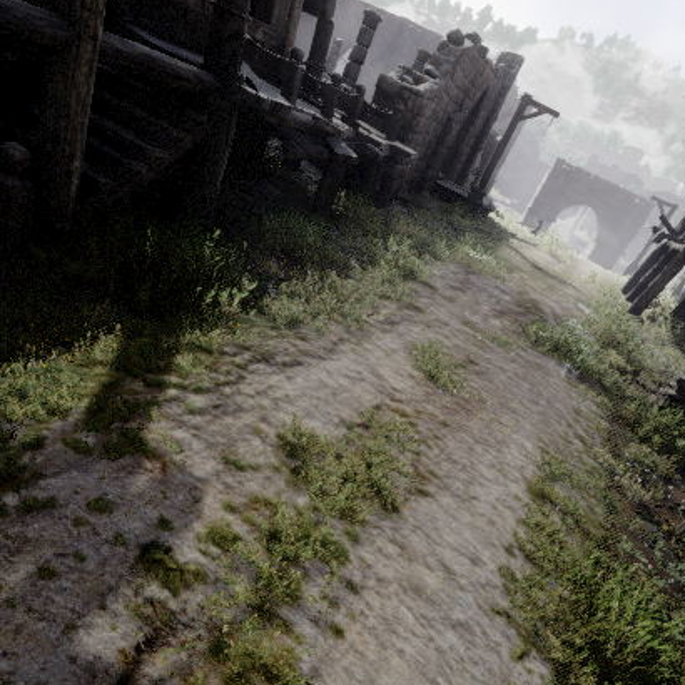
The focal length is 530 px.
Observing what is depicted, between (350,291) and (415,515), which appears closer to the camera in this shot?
(415,515)

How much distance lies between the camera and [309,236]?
9220mm

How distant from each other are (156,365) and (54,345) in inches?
33.4

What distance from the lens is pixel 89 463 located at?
3456mm

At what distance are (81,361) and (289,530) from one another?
2358 mm

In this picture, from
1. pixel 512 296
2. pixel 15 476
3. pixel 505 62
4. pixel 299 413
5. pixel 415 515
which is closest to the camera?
pixel 15 476

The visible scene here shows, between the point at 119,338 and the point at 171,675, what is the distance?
339cm

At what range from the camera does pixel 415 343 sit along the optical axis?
7458mm

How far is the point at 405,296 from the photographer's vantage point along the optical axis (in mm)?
9213

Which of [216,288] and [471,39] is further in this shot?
[471,39]

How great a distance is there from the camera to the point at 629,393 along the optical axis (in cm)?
1001

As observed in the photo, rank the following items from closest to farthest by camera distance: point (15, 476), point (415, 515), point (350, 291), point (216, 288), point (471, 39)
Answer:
point (15, 476) < point (415, 515) < point (216, 288) < point (350, 291) < point (471, 39)

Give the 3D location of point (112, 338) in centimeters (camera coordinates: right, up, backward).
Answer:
(-219, 2, -514)

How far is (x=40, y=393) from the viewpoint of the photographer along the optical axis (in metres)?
3.92

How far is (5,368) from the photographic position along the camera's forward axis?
4023mm

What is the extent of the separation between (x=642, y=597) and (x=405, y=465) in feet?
7.02

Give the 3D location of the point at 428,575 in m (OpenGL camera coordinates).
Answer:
(0.62, -1.70, -3.72)

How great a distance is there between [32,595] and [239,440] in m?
1.87

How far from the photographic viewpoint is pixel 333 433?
486cm

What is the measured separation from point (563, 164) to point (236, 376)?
40433 mm

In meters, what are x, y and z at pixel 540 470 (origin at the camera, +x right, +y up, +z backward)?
(2.18, -1.43, -5.75)

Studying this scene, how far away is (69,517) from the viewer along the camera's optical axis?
121 inches

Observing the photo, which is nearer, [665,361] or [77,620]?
[77,620]
